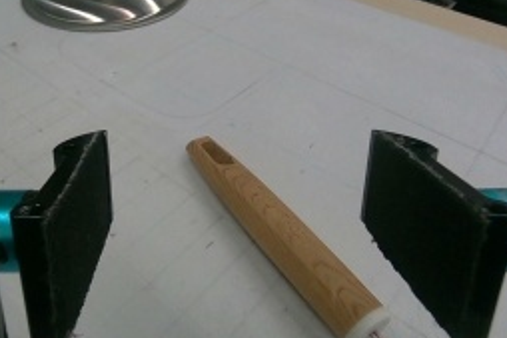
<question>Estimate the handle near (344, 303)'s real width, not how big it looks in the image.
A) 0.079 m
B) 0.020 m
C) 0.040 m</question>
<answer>B) 0.020 m</answer>
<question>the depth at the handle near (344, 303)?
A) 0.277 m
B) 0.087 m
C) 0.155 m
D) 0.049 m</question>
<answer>C) 0.155 m</answer>
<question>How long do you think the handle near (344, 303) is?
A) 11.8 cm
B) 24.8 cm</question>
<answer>A) 11.8 cm</answer>
